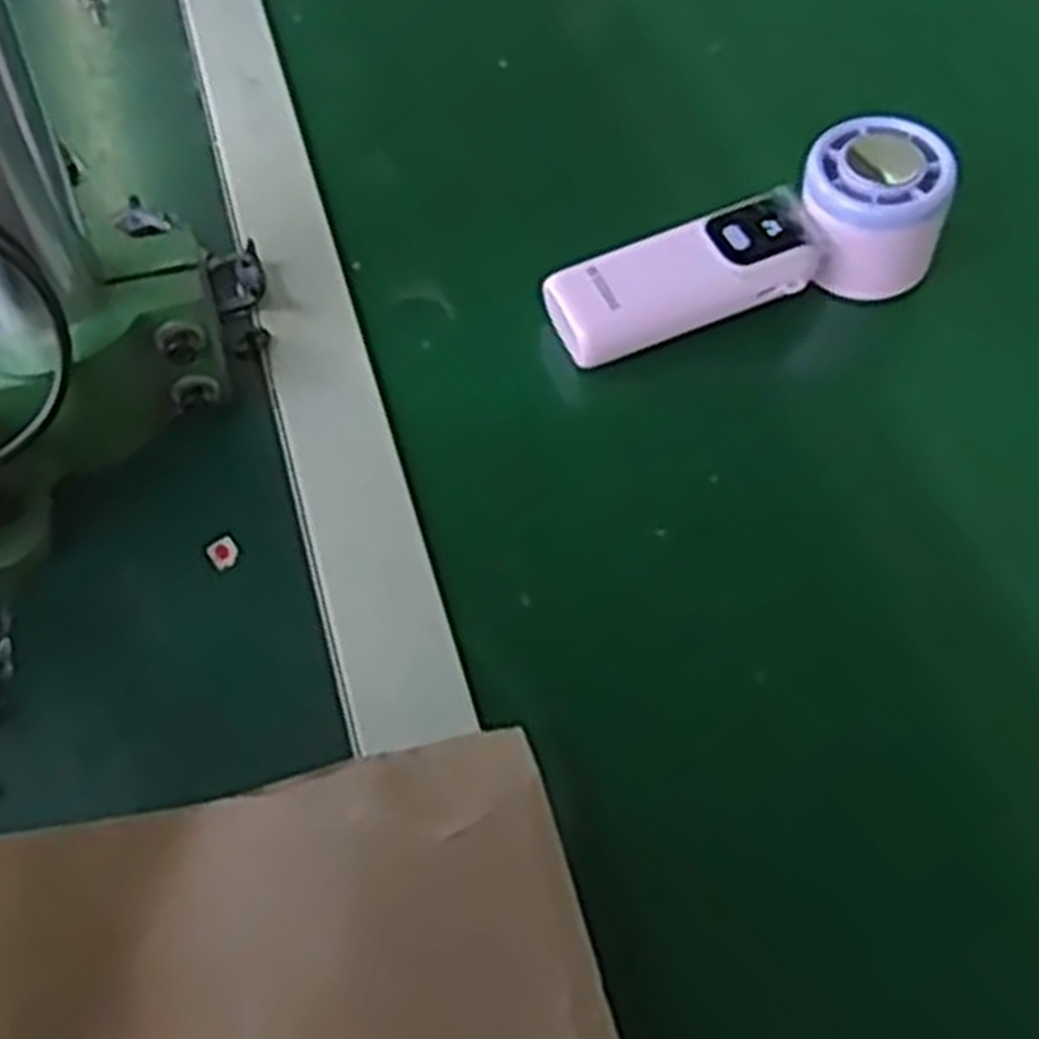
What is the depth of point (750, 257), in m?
0.479
